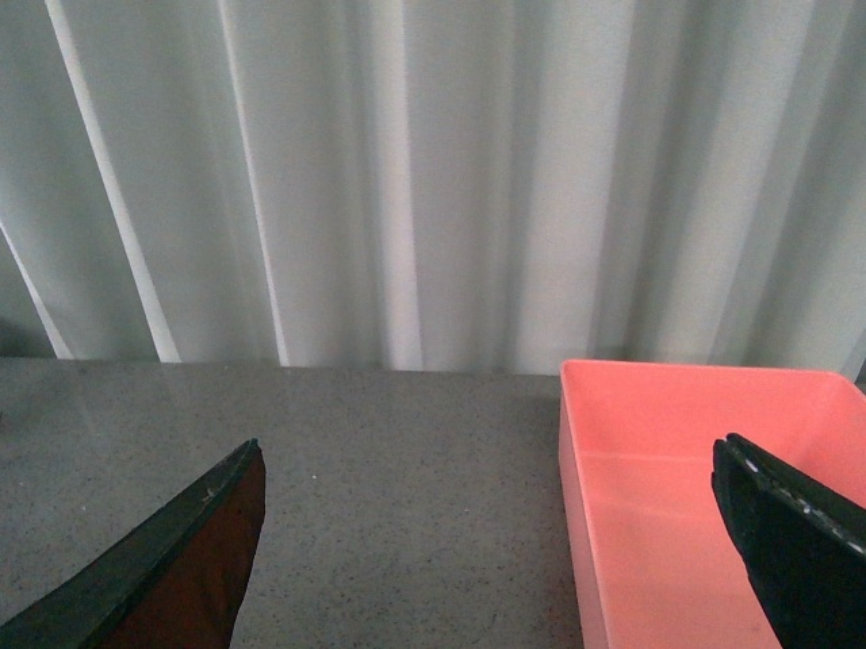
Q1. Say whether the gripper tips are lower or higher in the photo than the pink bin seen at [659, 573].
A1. higher

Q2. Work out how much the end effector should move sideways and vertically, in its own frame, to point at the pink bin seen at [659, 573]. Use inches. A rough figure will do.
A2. 6 inches to the right and 12 inches down

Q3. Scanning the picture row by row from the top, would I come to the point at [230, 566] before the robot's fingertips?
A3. no

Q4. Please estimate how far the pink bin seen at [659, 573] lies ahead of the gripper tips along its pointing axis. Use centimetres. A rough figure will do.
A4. 18 centimetres

